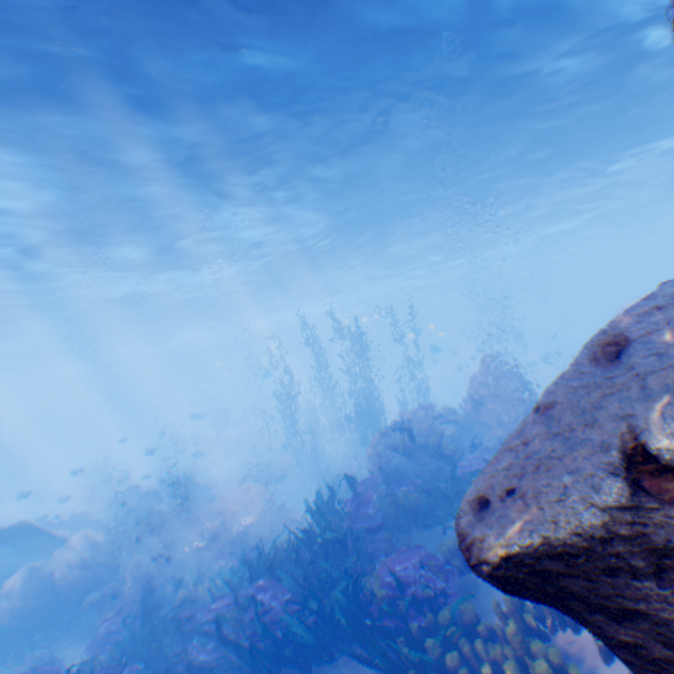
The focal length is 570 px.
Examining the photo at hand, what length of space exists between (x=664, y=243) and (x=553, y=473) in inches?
3124

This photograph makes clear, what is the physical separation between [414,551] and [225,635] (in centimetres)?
307

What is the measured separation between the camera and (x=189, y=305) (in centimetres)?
4478

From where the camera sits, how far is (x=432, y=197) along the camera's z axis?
28343mm

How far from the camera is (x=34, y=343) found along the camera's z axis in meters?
47.1

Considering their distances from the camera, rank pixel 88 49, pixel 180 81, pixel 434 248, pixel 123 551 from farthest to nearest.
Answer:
pixel 434 248
pixel 123 551
pixel 180 81
pixel 88 49

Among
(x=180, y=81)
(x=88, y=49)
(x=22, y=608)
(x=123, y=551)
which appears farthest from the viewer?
(x=123, y=551)

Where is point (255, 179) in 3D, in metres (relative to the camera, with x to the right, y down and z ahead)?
(-3.07, -6.09, 21.08)

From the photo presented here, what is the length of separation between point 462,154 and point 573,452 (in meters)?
22.4

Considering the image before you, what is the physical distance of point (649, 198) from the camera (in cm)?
4027

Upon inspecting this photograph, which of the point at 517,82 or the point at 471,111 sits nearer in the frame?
the point at 517,82

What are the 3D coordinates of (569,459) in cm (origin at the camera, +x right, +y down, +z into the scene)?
(100, 50, 254)

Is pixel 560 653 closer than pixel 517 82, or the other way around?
pixel 560 653

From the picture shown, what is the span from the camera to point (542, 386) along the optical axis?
44.6 metres

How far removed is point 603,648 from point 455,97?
15465mm

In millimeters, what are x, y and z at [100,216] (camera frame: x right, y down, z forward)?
(-9132, -4777, 21725)

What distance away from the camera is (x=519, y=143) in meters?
23.0

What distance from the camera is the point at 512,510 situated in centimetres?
262

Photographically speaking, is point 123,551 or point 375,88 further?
point 123,551

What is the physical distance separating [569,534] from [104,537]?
1898cm

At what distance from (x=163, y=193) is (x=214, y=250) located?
9428 millimetres

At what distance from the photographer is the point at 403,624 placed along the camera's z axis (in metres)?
8.39

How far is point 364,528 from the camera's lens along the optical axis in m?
11.4
